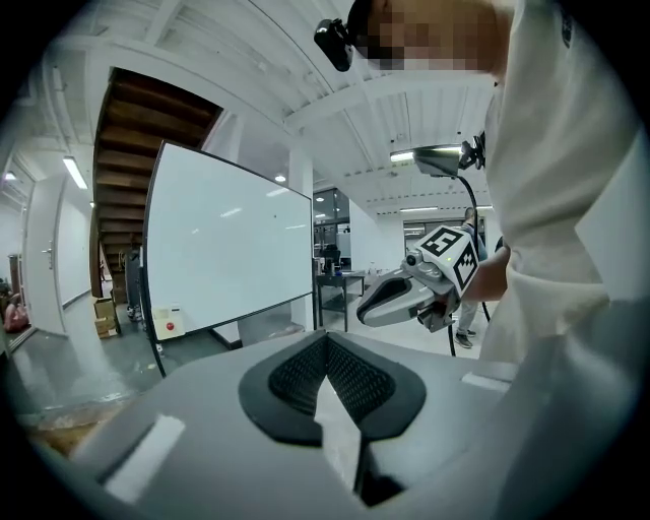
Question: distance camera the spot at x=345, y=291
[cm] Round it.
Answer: 212

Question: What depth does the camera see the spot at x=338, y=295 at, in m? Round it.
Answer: 2.92

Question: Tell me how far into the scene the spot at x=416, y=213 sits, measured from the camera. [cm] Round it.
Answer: 432

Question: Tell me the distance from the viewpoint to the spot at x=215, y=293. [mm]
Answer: 664

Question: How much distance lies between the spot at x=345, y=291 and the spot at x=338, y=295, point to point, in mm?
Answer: 837

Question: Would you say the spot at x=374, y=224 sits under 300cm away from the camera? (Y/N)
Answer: N

